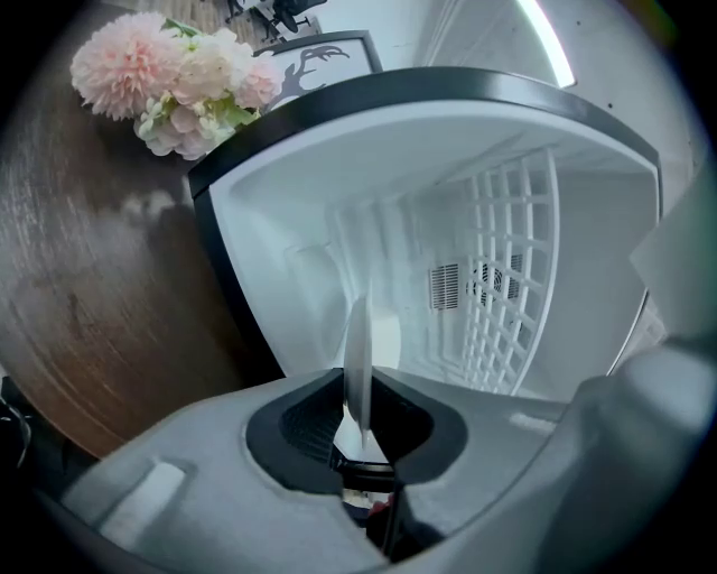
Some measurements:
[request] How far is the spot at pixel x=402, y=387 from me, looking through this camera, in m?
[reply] 0.075
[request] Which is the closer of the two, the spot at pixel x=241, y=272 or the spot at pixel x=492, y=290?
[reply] spot at pixel x=241, y=272
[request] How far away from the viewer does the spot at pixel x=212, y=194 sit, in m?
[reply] 0.077
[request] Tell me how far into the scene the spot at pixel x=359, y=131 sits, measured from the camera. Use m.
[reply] 0.061
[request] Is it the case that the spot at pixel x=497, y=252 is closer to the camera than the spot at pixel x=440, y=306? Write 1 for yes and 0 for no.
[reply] 1
